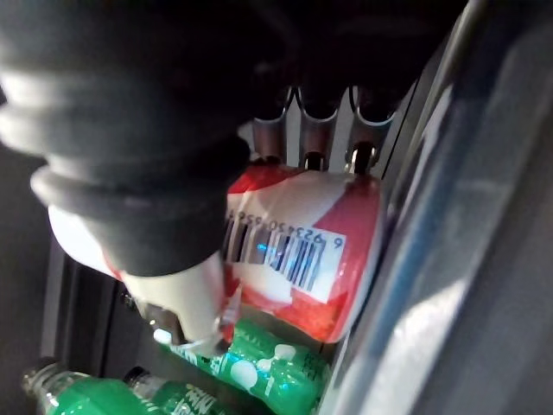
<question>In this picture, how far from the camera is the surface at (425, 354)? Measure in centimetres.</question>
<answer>6.4 cm.</answer>
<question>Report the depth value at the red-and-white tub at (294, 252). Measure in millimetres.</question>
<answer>90 mm.</answer>
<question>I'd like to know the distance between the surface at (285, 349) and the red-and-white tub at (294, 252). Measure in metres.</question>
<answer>0.181 m.</answer>
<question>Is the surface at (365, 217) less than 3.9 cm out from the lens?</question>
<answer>No.</answer>
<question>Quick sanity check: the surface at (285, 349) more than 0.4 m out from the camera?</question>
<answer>No.</answer>
